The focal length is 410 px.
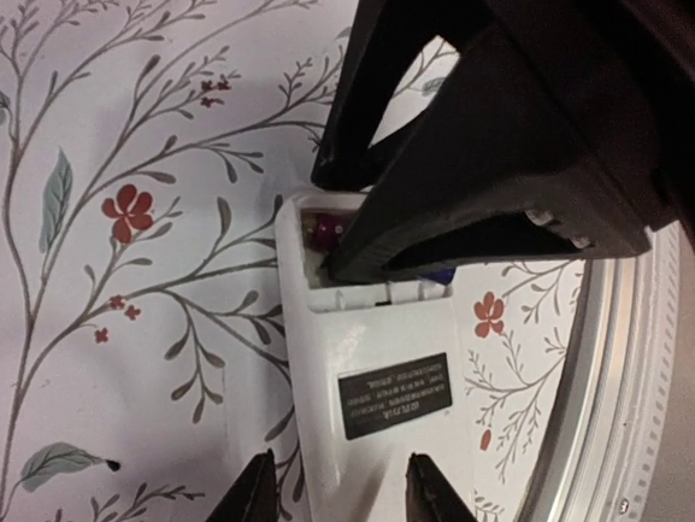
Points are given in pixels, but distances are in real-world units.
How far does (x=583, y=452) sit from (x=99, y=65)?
264mm

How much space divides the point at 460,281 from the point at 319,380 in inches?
2.87

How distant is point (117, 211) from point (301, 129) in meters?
0.064

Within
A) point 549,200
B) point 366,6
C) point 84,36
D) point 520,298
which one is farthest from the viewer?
point 520,298

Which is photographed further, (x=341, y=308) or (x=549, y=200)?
(x=341, y=308)

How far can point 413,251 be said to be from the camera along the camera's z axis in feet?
0.333

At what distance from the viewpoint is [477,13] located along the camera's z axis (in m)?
0.077

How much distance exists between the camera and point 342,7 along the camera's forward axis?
149mm

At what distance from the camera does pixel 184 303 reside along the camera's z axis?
4.11 inches

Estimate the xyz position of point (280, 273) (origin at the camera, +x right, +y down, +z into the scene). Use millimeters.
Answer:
(-18, 3, 111)

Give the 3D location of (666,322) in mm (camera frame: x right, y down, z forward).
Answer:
(235, 45, 238)

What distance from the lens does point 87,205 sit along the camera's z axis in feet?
0.314

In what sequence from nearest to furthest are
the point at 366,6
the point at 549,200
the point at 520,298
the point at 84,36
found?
the point at 549,200
the point at 366,6
the point at 84,36
the point at 520,298

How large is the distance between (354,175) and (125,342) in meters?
0.079

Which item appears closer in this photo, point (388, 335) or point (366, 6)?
point (366, 6)

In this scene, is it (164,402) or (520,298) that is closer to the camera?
(164,402)

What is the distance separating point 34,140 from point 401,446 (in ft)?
0.446

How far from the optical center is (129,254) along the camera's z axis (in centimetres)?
9.9

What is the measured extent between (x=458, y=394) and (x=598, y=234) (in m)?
0.072

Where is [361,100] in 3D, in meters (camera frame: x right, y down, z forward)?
(0.004, -0.039, 0.094)

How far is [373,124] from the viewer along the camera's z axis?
0.102m

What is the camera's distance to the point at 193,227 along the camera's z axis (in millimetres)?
109

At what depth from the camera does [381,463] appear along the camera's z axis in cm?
10.2
